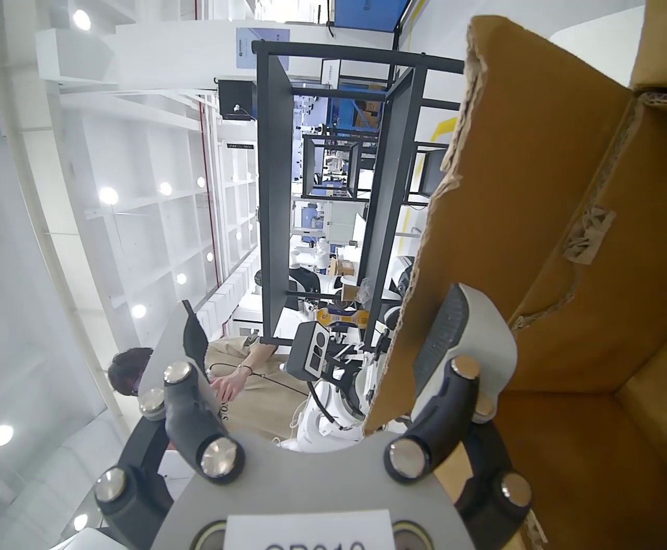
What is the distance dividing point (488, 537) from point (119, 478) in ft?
0.30

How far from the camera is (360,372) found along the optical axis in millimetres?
324

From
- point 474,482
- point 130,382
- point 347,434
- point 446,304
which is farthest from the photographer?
point 130,382

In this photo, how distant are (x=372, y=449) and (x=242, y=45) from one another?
4017 mm

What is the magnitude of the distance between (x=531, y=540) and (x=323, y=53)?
705 millimetres

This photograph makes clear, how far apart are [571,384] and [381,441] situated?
0.24 m

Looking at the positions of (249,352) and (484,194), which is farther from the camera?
(249,352)

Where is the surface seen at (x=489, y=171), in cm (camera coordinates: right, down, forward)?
(6.6, -4.3, 9.7)

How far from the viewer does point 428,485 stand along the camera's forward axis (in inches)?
2.15

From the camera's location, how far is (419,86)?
48.6 centimetres

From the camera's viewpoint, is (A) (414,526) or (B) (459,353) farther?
(B) (459,353)

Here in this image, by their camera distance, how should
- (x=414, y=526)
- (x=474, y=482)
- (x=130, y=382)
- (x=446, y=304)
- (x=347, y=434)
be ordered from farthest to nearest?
(x=130, y=382) > (x=347, y=434) > (x=446, y=304) > (x=474, y=482) > (x=414, y=526)

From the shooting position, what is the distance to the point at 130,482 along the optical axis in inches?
2.38

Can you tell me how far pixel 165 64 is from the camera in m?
2.84

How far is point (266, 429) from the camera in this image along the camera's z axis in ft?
2.48

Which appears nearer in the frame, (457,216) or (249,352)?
(457,216)

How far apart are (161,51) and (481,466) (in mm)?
4404

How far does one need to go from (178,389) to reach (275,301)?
0.70 metres

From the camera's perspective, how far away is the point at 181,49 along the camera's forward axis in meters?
2.77

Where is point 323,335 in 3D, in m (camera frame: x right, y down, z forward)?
(-0.004, 0.073, 0.314)

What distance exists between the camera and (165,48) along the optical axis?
9.045 feet

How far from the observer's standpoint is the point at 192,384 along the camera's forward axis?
75mm

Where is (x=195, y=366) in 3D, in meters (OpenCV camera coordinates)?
(-0.043, 0.029, 0.082)
